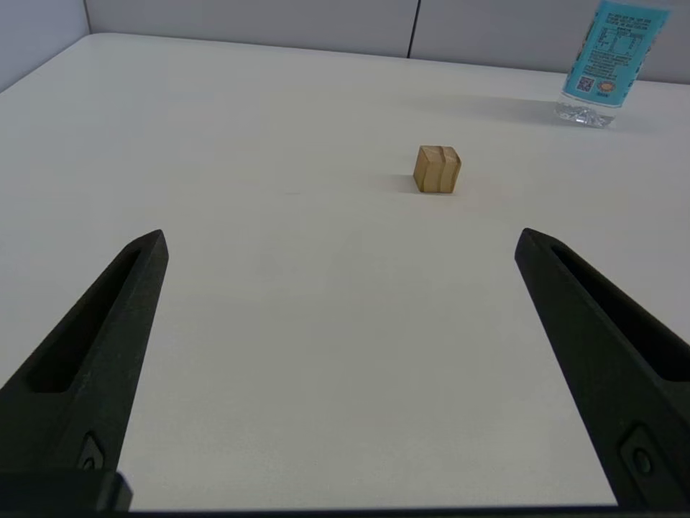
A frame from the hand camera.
What's nearer the camera in this picture, point (289, 231) or point (489, 343)? Format: JSON
Answer:
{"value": "point (489, 343)"}
What's nearer the camera in this picture, point (495, 254) or point (41, 137)? Format: JSON
Answer:
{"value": "point (495, 254)"}
What's nearer the camera in this picture, point (91, 188) or point (297, 101)? Format: JSON
Answer:
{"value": "point (91, 188)"}
Along the viewing direction, how far away is point (624, 374) (inches)? Format: JSON
Answer:
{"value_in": 3.2}
Work out how far point (495, 254) is from point (41, 137). I need it in inches. Format: JSON
Answer:
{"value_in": 13.8}
